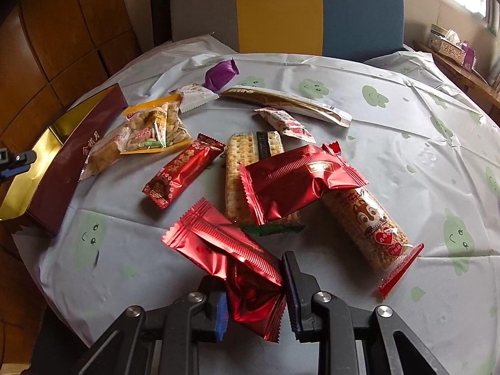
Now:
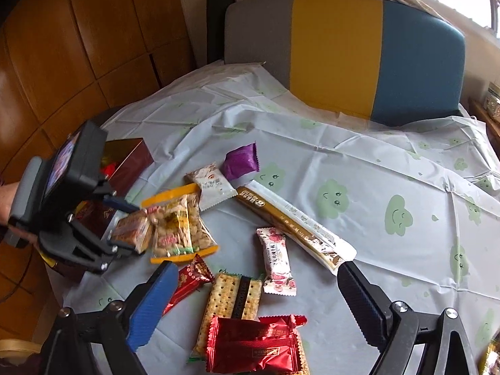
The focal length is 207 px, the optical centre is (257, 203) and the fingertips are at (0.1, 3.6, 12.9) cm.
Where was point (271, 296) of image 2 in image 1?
[292, 143]
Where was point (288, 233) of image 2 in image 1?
[285, 108]
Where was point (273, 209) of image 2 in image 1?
[265, 93]
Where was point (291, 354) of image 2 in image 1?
[346, 171]
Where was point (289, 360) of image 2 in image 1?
[350, 178]
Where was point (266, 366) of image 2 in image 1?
[329, 185]
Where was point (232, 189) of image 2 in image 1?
[213, 94]
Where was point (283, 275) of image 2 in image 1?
[297, 126]
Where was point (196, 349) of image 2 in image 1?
[228, 215]
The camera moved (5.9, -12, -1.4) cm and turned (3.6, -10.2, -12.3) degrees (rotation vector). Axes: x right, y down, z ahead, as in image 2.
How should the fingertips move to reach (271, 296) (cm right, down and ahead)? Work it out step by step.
Match in image 1: (292, 143)
Lens distortion: small
With the camera's turn undone = (292, 143) rotated by (-3.6, 10.2, 12.3) degrees = (342, 167)
Shift in y = 167 - 296 = -129 px
Pixels from centre = 167 - 203 = -36 px
Depth = (focal length × move down - pixels from centre × move ahead) / shift = (207 × (-12) - (-36) × (-1.4)) / (-129) = (-2484 - 50.4) / (-129) = -2534.4 / (-129) = 19.6 cm
Right of the camera ≈ 1.4 cm
Down from the camera ≈ 9.5 cm
From the fingertips = (right, down, depth) - fingertips = (1.4, 9.5, 19.6) - (0.1, 3.6, 12.9) = (1.3, 5.9, 6.7) cm
Between the fingers? no
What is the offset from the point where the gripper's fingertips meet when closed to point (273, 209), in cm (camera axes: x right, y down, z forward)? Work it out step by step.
Match in image 1: (265, 93)
Lens distortion: too large to triangulate
Depth by eye ≈ 24.7 cm
Right of the camera = (x - centre x) × depth / focal length = (273 - 257) × 24.7 / 207 = 1.9 cm
Down from the camera = (y - centre y) × depth / focal length = (209 - 203) × 24.7 / 207 = 0.7 cm
From the fingertips = (right, down, depth) - fingertips = (1.9, 0.7, 24.7) - (0.1, 3.6, 12.9) = (1.8, -2.9, 11.8) cm
Between the fingers? no
